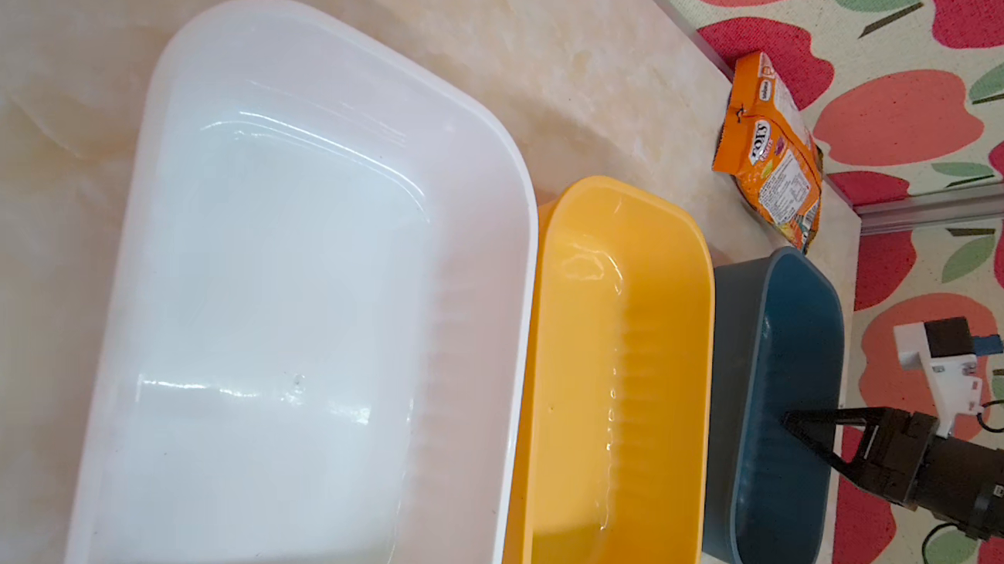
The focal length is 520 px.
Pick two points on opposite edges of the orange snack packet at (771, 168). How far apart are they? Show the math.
Physical size ≈ 17.1 cm
Edge pixels: (731, 91), (810, 242)
Apparent size = √((810 − 731)² + (242 − 91)²) = 170 px
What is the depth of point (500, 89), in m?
0.318
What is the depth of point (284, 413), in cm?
23.8
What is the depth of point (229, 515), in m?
0.225
